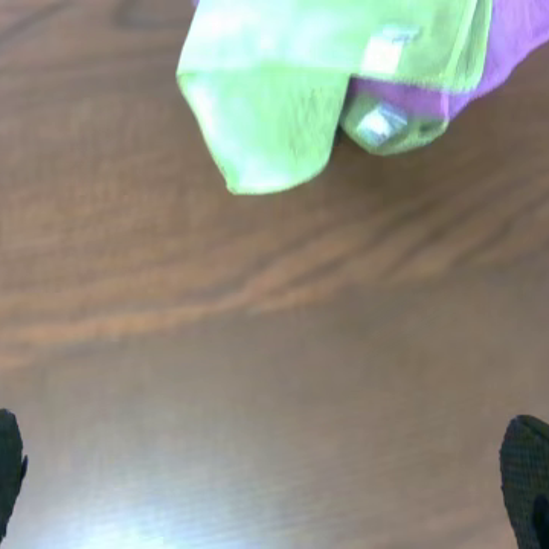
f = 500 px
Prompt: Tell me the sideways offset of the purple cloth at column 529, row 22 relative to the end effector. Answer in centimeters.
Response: right: 19.8

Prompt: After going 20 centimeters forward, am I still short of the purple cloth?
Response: Yes.

